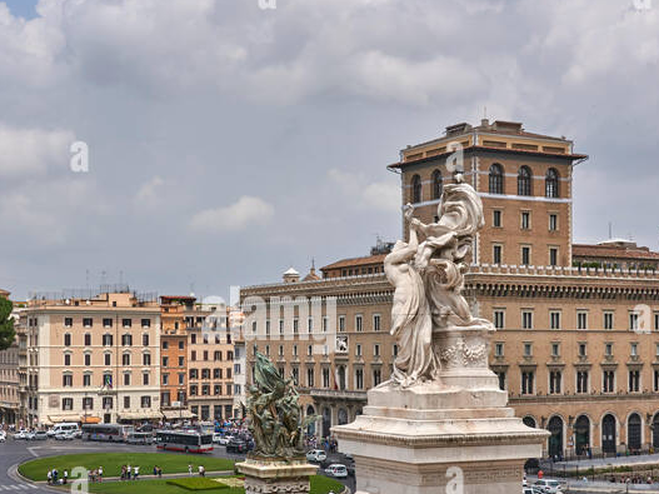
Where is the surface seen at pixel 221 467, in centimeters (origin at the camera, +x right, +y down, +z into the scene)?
(-735, 1505, 7381)

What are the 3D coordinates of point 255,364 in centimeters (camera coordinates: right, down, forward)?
(-175, 279, 2583)

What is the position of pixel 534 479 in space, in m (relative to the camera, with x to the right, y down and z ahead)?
(12.33, 14.01, 65.70)

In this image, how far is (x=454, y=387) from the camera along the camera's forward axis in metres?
17.4

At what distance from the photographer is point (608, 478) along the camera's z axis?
7001cm

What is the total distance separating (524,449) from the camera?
1742 cm

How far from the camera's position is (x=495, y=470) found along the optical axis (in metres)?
17.4

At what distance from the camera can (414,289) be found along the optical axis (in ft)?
57.6

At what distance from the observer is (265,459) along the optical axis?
78.3 feet

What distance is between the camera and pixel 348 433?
18.4 m

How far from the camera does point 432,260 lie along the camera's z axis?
1764 centimetres

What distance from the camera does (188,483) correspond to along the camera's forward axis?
202ft
